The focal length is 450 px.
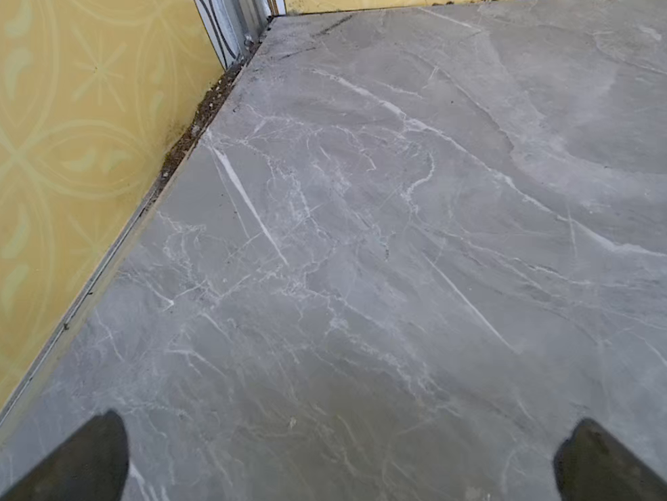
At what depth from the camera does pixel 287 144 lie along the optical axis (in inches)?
12.95

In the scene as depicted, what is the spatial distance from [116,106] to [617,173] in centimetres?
35.8

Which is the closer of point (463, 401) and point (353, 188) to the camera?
point (463, 401)

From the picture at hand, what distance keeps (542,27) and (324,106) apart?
0.613 feet

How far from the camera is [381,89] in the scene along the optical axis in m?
0.34

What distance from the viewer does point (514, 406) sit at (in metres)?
0.20

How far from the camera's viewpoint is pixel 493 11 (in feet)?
1.24

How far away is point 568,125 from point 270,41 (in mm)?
286

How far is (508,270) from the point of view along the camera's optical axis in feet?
0.77

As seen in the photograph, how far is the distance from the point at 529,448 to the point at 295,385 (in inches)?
3.99

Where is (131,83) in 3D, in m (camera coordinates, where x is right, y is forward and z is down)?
(-0.170, 0.368, -0.132)

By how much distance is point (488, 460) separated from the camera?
0.19 meters

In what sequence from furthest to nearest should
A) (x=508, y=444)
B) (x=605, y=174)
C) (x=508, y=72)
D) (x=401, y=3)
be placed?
(x=401, y=3) → (x=508, y=72) → (x=605, y=174) → (x=508, y=444)

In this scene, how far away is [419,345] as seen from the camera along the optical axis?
22.1cm

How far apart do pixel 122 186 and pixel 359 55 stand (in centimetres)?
22.2

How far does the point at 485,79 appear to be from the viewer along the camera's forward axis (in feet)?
1.07

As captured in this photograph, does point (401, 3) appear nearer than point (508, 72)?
No

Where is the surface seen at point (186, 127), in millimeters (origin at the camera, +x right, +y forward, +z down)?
(-141, 425, -112)

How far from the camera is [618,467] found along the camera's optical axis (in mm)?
84

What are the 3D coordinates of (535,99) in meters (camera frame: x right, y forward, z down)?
(0.138, 0.301, -0.097)

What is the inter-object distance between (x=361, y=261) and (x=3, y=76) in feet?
0.84

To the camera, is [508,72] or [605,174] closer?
[605,174]

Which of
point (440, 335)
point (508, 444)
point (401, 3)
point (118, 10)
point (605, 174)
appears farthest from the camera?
point (401, 3)
